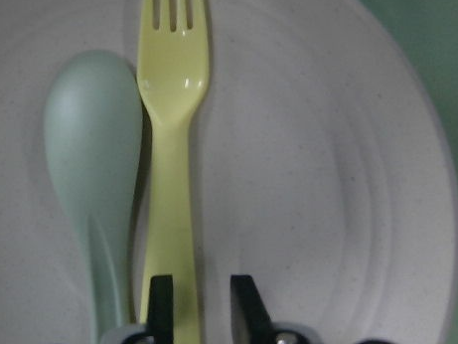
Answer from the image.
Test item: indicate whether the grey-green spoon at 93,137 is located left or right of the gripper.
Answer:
left
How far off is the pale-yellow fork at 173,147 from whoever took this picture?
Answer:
7 inches
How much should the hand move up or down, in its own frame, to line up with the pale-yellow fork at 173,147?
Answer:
up 2 inches
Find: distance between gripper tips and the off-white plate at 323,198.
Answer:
2 inches
